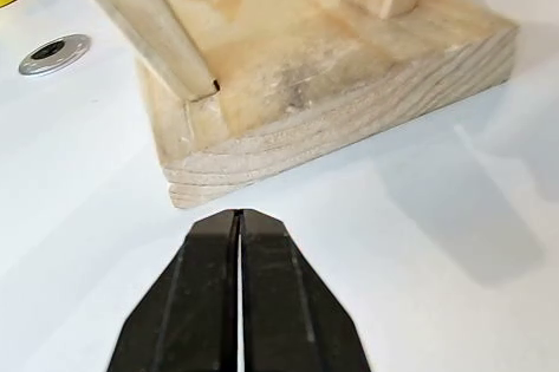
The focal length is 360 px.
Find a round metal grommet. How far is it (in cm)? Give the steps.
Pixel: (63, 51)
Edge pixels: (19, 73), (89, 38)
Apparent size = sqrt((89 - 19)^2 + (73 - 38)^2) = 78 px
True size ≈ 5.9 cm
Depth = focal length * true size / apparent size = 360 * 5.9 / 78 = 27.2 cm
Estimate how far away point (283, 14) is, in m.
0.177
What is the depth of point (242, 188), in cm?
14.3
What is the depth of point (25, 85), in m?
0.259
